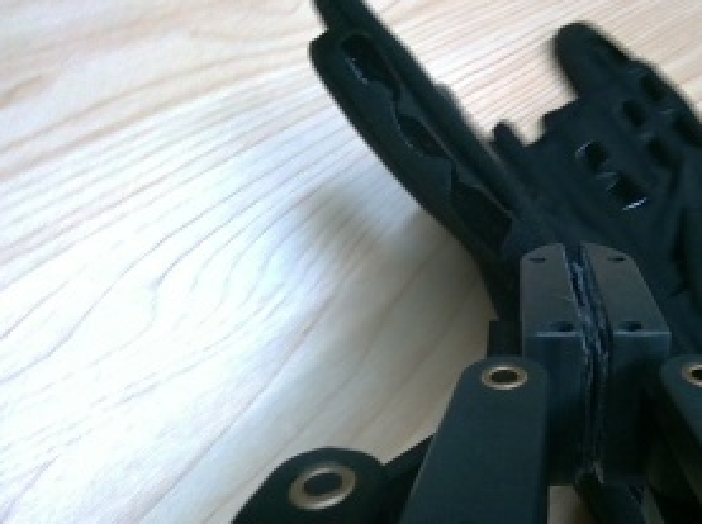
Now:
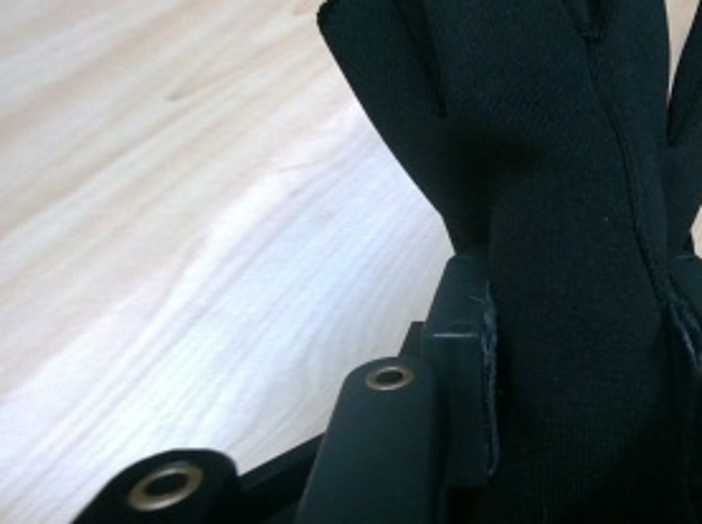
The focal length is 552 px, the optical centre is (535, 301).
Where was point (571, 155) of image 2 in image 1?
moved
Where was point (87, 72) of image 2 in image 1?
out of view
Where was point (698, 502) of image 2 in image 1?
moved
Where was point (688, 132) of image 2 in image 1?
moved
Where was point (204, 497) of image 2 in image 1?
on the gripper
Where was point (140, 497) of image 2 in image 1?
on the gripper
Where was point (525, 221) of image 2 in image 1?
moved
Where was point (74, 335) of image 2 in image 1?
out of view
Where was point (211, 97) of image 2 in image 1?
out of view
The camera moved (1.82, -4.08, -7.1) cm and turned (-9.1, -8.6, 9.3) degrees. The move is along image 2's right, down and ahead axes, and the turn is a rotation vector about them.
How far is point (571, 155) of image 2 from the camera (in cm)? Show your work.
Same point in image 1: it moved, so can't triangulate
Estimated depth ≈ 9.4 cm
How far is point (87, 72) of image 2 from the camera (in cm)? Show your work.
Same point in image 1: out of view, so can't triangulate
Estimated depth ≈ 25.3 cm
